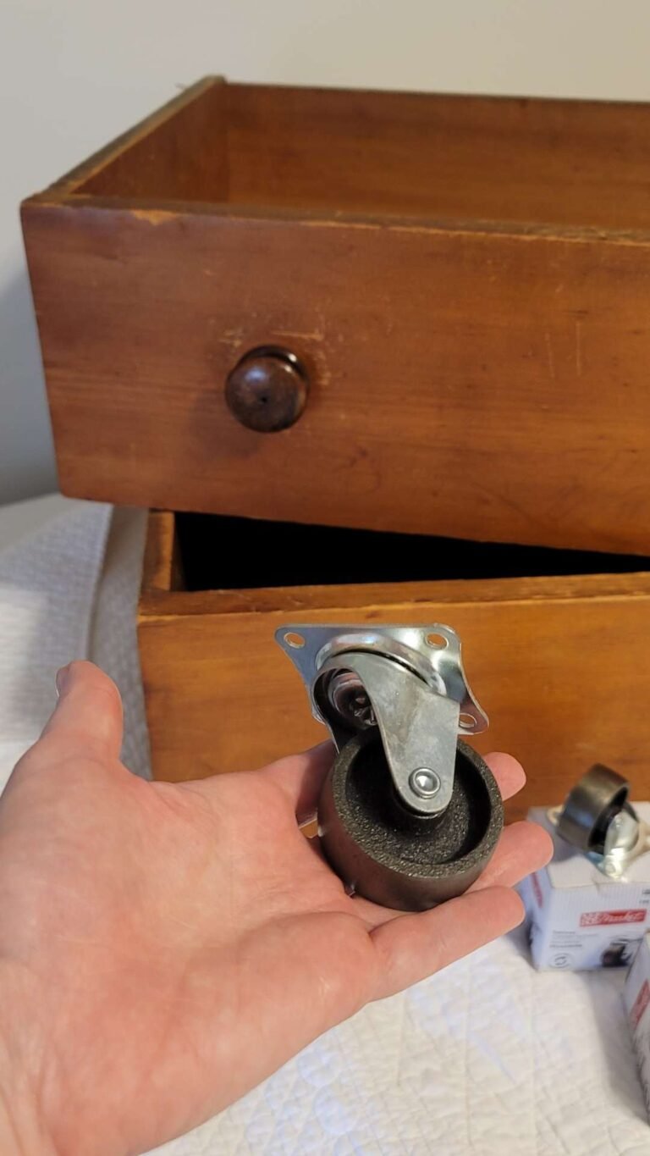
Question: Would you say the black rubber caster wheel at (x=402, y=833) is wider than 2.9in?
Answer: no

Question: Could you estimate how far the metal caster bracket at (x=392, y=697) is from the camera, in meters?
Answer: It's 0.375m away.

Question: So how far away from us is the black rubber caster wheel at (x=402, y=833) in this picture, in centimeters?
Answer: I'd say 37.7cm.

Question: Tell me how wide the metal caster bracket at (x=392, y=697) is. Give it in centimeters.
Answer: I'd estimate 5.6cm.

